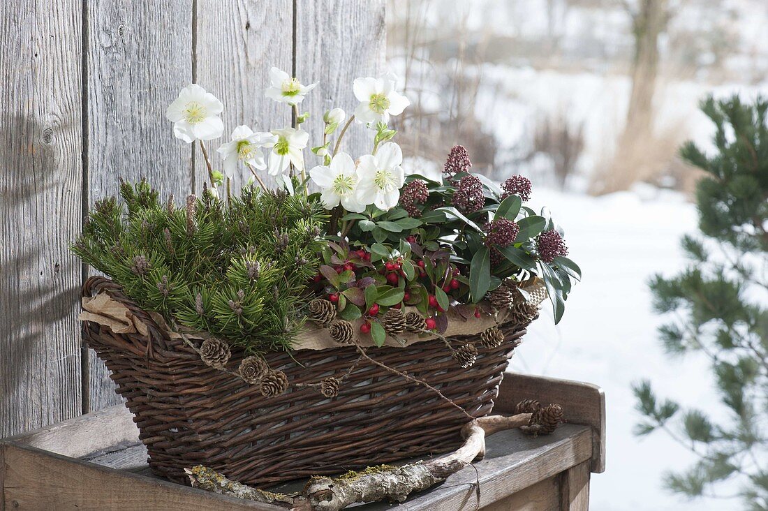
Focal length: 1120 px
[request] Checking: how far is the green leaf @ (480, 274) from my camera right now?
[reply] Its depth is about 1221 mm.
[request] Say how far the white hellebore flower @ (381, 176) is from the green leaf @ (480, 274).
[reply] approx 153 mm
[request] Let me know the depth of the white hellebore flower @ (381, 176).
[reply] It's roughly 1192 mm from the lens.
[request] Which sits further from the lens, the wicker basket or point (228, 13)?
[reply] That would be point (228, 13).
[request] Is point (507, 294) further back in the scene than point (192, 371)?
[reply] Yes.
